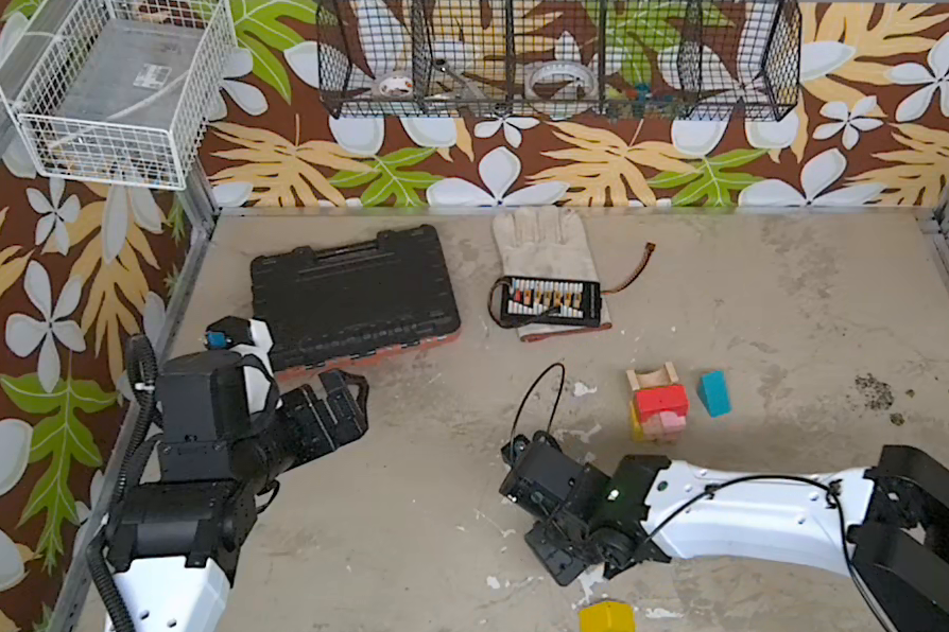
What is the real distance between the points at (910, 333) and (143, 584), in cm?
98.5
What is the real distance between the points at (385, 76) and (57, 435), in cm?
57.3
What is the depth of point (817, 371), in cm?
105.2
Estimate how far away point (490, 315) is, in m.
1.080
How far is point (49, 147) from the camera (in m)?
0.781
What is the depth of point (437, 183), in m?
1.229
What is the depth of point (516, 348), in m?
1.065
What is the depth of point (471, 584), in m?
0.867
